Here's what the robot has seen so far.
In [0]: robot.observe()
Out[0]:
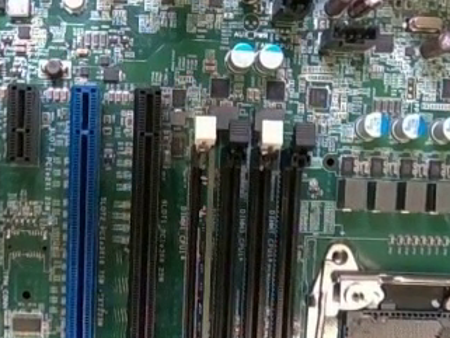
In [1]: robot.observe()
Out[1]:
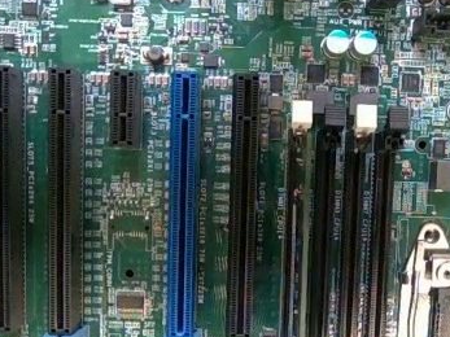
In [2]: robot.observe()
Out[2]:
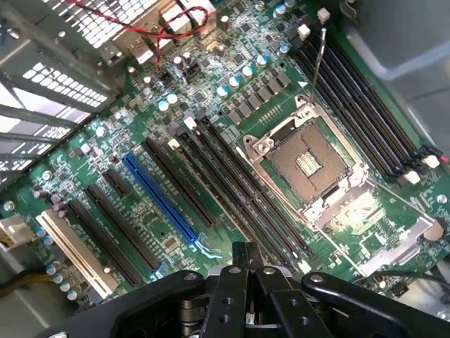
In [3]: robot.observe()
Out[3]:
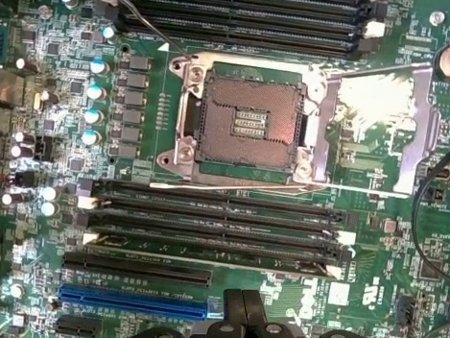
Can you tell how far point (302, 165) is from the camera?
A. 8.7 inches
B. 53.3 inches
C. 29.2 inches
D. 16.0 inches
A. 8.7 inches
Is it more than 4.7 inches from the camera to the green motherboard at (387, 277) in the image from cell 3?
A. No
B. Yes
B. Yes
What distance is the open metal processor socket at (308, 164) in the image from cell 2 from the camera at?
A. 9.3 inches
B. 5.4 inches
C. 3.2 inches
A. 9.3 inches
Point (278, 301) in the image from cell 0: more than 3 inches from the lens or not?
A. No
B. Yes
B. Yes
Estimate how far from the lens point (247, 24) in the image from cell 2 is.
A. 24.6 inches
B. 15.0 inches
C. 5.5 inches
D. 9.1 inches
D. 9.1 inches
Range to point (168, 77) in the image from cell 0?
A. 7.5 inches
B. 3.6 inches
A. 7.5 inches
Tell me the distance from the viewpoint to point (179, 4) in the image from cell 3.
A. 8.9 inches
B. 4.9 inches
A. 8.9 inches
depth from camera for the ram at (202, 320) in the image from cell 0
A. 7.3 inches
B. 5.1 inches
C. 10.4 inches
A. 7.3 inches
